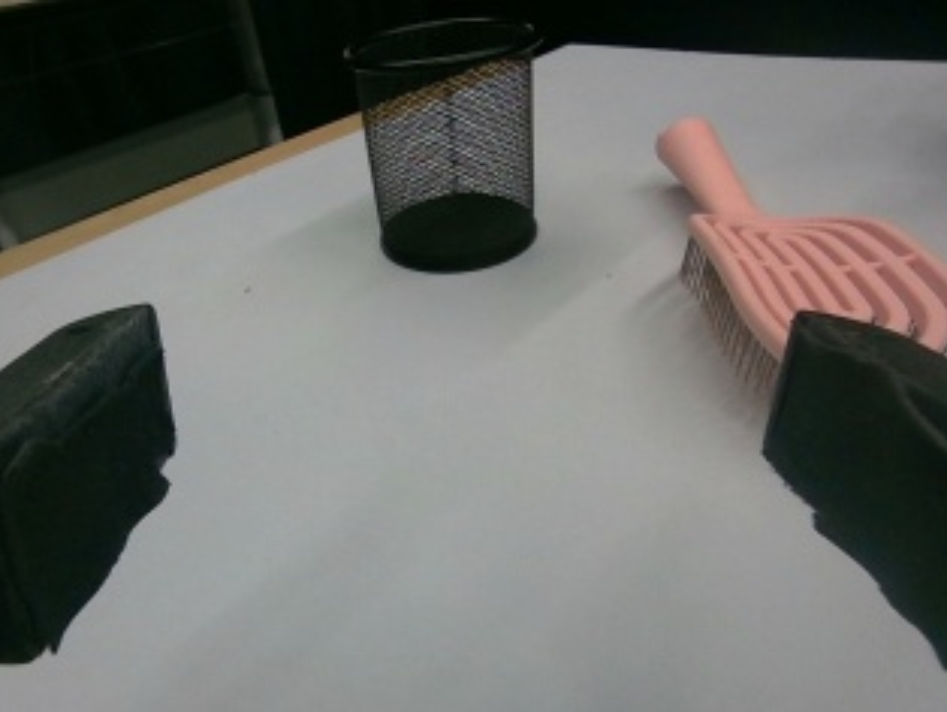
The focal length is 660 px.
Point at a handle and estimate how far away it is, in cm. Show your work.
Location: (692, 149)
Edges: (685, 185), (727, 162)
Apparent size = √((727 - 685)² + (185 - 162)²) = 48 px
Real size ≈ 2.3 cm
Distance from the camera = focal length · real size / apparent size = 660 · 2.3 / 48 = 31.6 cm
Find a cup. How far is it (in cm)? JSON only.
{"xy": [441, 70], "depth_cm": 26.4}
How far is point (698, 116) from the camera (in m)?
0.468
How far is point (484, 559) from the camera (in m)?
0.188
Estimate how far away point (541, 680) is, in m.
0.158
